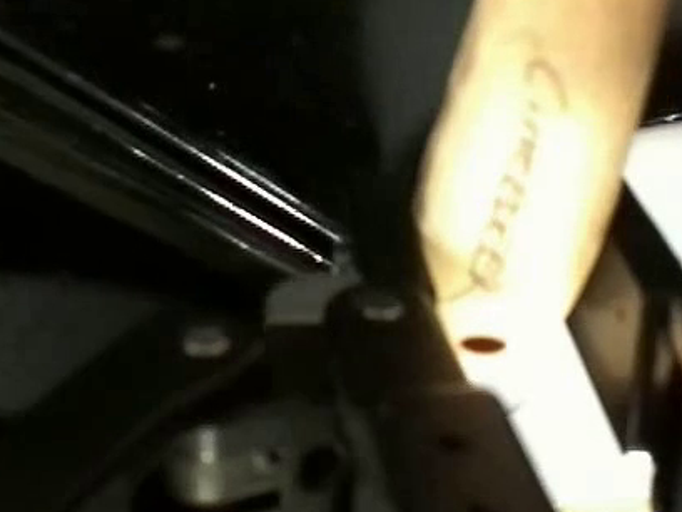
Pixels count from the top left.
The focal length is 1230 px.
the point at [550, 17] distance from lens:
5.6 inches.
distance from camera to the point at [136, 117]:
14.6 inches.
depth to the point at [330, 89]:
14.5 inches.
sensor-to-point at [211, 59] distance:
13.6 inches.
